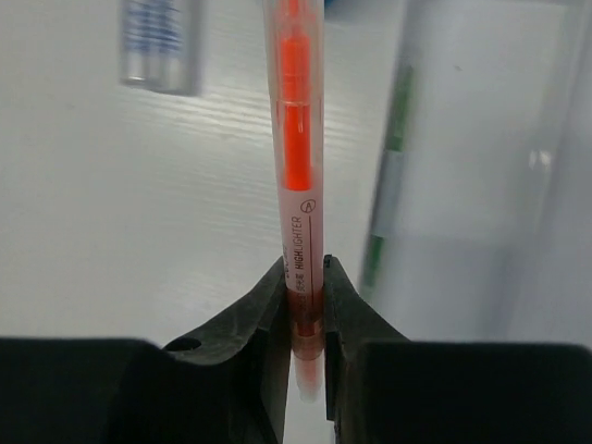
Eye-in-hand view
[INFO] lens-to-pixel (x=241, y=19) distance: 10 in.
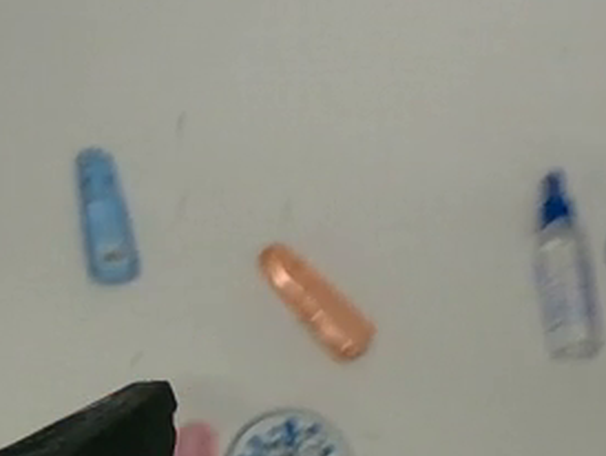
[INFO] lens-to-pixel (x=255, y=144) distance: 23 in.
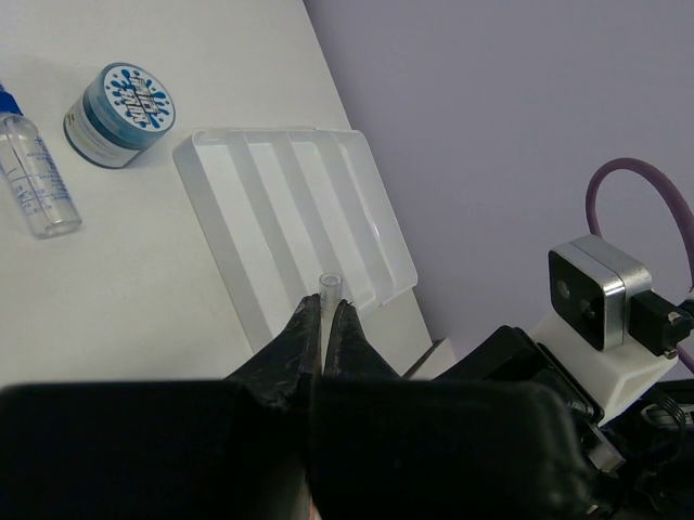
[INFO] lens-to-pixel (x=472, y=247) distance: 29 in.
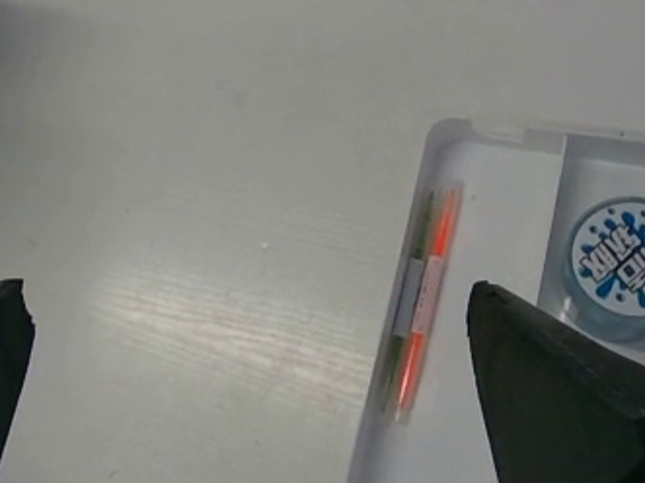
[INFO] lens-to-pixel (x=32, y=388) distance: 20 in.
